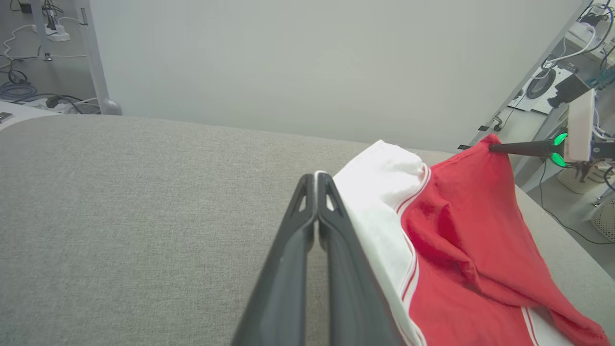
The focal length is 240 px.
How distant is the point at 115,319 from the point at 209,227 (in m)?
0.111

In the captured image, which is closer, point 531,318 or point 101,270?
point 101,270

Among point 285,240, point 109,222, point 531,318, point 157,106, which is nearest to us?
point 285,240

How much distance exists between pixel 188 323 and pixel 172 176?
0.182m

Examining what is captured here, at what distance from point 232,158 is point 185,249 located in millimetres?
157

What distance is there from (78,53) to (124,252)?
157.8cm

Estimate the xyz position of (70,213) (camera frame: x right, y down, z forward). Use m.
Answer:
(-0.252, 0.052, 0.238)

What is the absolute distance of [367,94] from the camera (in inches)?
27.07

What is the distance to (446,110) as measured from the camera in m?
0.771

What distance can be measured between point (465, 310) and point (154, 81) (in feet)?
2.458

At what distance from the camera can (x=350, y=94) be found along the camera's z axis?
2.230 ft

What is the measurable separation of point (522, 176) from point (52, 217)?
68.93 inches

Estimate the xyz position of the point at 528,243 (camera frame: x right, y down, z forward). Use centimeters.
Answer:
(32.5, 11.6, 32.8)

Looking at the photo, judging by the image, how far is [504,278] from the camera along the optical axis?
0.281m

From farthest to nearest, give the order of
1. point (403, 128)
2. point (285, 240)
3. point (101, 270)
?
point (403, 128)
point (101, 270)
point (285, 240)

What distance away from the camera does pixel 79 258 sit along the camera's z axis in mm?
209

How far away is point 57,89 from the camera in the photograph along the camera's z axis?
3.126ft

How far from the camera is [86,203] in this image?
0.250 metres

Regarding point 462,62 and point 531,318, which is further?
point 462,62

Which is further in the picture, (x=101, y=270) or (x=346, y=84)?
(x=346, y=84)

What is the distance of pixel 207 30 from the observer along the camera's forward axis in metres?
0.521

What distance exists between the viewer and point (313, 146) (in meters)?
0.462

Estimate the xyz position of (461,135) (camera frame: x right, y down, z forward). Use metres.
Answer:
(0.577, -0.107, 0.858)
